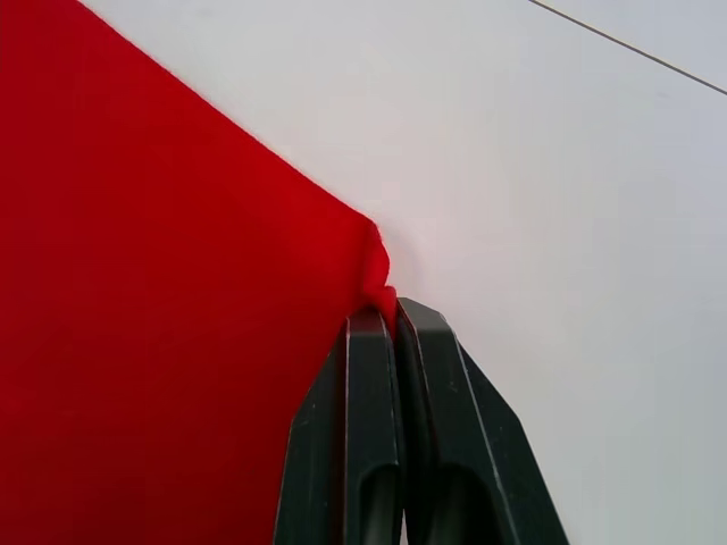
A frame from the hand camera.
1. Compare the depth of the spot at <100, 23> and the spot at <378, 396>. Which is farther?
spot at <100, 23>
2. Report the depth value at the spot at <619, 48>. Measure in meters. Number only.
0.174
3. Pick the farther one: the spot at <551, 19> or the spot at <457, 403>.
spot at <551, 19>
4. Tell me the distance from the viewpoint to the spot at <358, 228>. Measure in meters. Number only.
0.113
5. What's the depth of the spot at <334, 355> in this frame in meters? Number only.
0.072
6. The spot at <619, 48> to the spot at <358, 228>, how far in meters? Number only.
0.143
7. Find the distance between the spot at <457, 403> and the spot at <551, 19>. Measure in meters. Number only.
0.173
